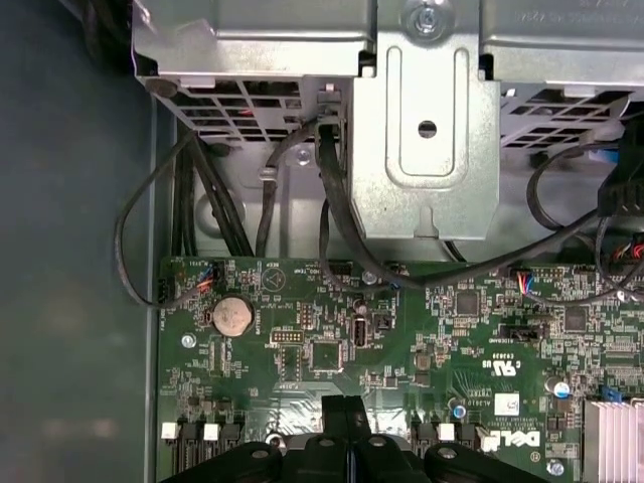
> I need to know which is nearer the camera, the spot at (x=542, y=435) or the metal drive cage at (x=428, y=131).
the metal drive cage at (x=428, y=131)
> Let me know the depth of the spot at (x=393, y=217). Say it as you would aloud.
thirteen centimetres
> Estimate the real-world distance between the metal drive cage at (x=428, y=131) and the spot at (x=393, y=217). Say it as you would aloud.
three centimetres
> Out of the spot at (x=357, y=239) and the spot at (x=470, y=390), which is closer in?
the spot at (x=357, y=239)
